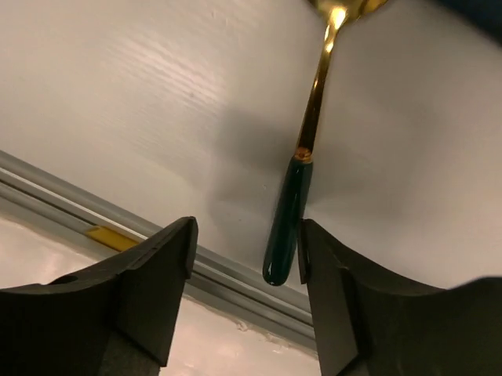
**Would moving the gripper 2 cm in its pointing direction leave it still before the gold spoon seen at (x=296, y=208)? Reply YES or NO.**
NO

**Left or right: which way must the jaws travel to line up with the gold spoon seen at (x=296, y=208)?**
right

